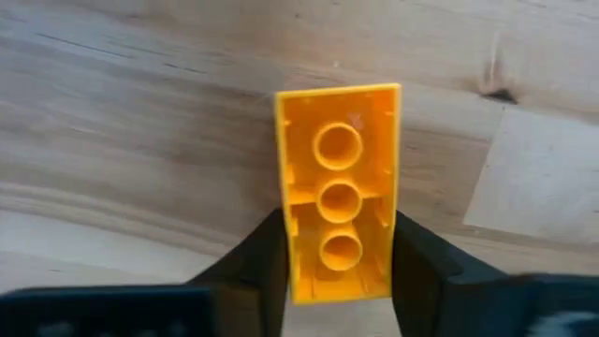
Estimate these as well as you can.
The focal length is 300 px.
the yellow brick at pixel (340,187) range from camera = 3.5 in
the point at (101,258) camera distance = 4.8 in
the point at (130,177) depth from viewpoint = 4.4 in
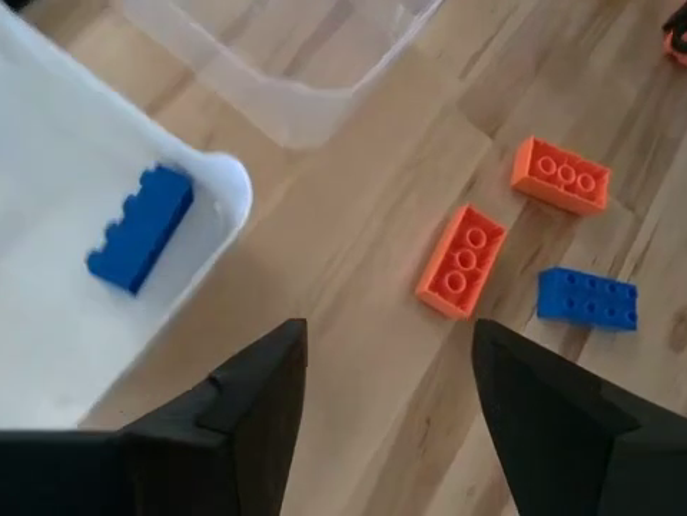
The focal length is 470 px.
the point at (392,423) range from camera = 10.7 in
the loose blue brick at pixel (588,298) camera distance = 11.6 in
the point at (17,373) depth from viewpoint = 9.1 in
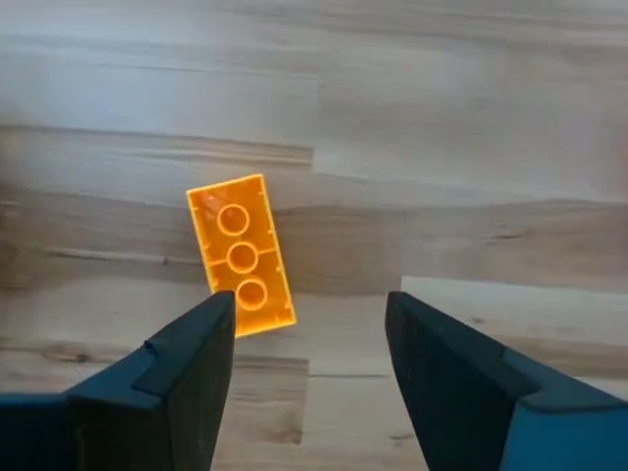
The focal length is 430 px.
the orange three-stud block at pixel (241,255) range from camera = 6.7 in
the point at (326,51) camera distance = 7.5 in
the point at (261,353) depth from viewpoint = 7.9 in
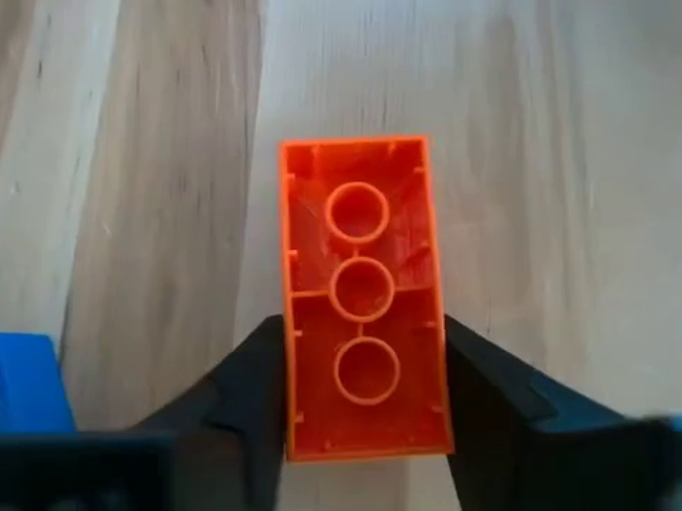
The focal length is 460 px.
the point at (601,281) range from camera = 4.5 in
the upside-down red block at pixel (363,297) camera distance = 3.7 in
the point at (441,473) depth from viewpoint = 4.1 in
